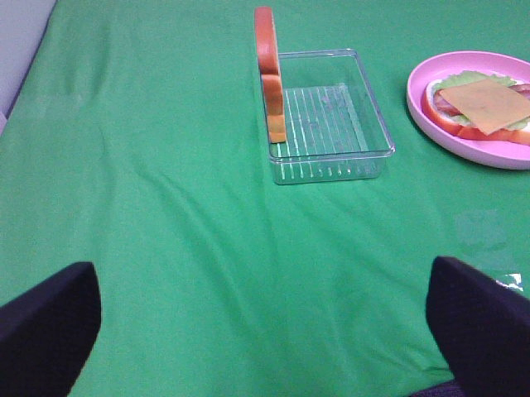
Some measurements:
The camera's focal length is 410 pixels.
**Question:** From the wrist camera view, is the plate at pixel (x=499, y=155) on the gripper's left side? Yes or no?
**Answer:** No

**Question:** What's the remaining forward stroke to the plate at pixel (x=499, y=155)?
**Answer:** 0.320 m

